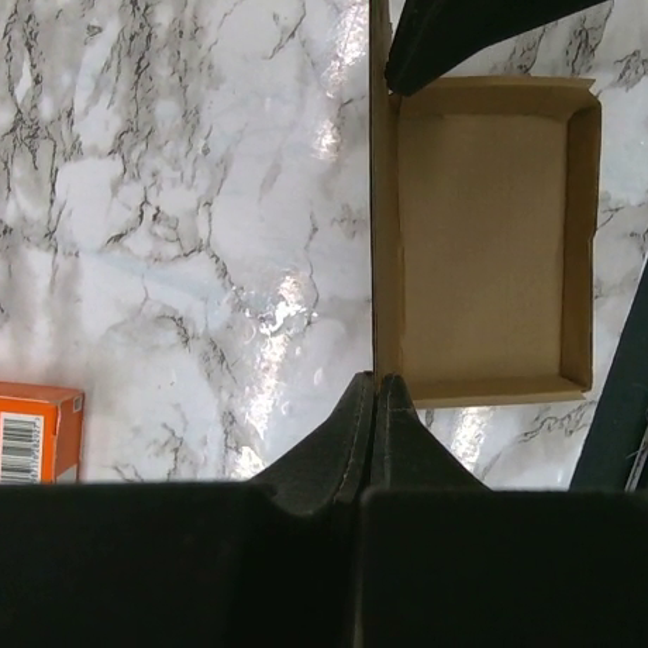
> How much lateral travel brings the tool tip in line with the partly brown cardboard box at (486,162), in cm? Use a full sentence.
In the left-right direction, the partly brown cardboard box at (486,162) is displaced from the claw by 4.4 centimetres to the right.
> How much lateral travel brings the tool tip in line with the orange printed razor box at (13,433), in cm? Use a full sentence.
In the left-right direction, the orange printed razor box at (13,433) is displaced from the claw by 16.2 centimetres to the left.
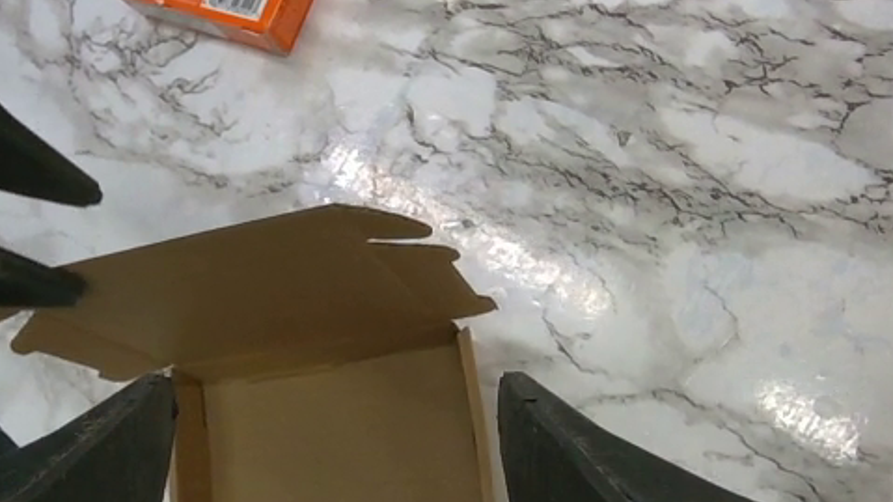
> How much lateral travel brings the tool tip in line with the partly brown cardboard box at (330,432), in cm? Use a full sentence.
In the left-right direction, the partly brown cardboard box is displaced from the claw by 0.7 centimetres to the left.
